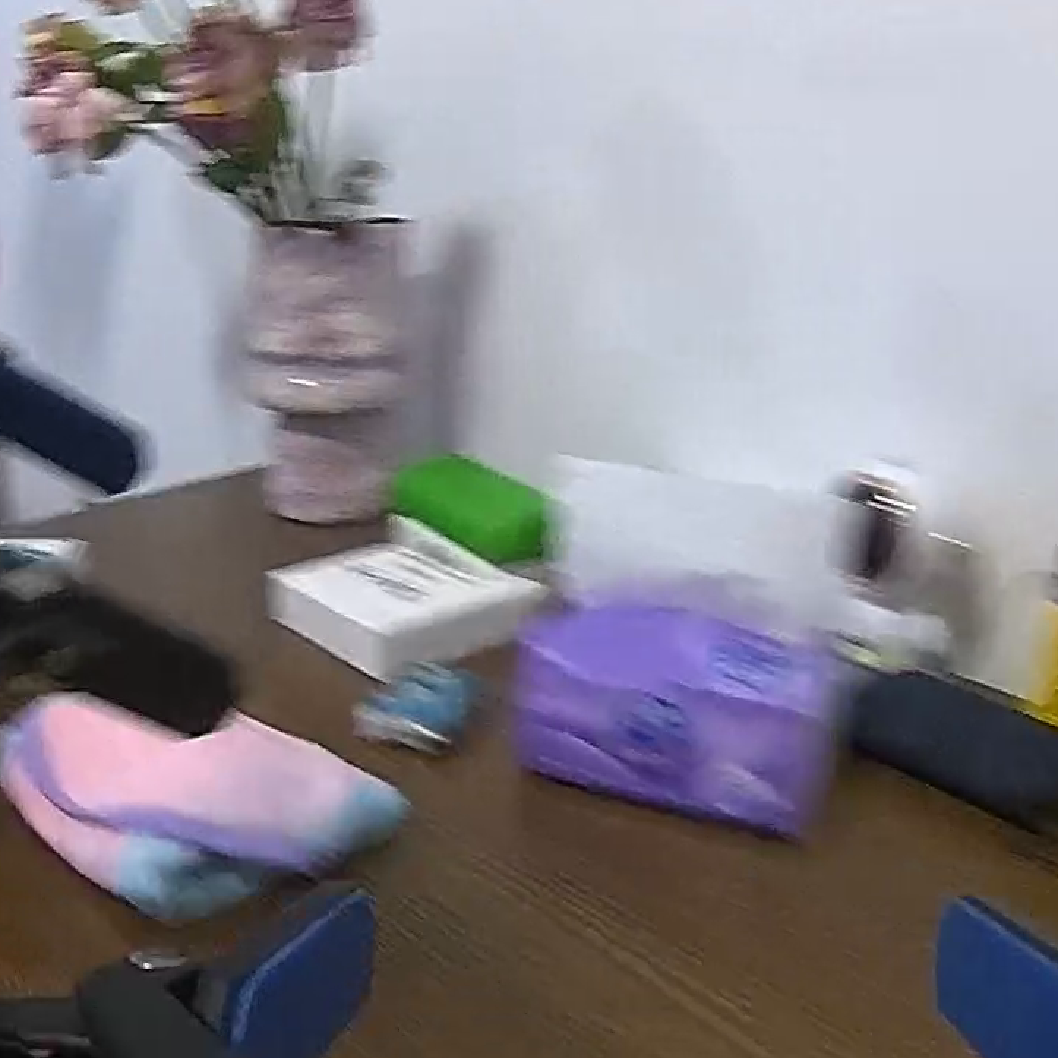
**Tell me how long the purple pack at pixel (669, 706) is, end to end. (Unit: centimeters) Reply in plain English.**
Measured end to end, the purple pack at pixel (669, 706) is approximately 14.7cm.

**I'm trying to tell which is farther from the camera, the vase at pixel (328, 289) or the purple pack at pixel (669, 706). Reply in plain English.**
Out of the vase at pixel (328, 289) and the purple pack at pixel (669, 706), the one further from the camera is the vase.

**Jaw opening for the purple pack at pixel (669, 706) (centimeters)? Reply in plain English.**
The real-world width of the purple pack at pixel (669, 706) is close to 9.0cm.

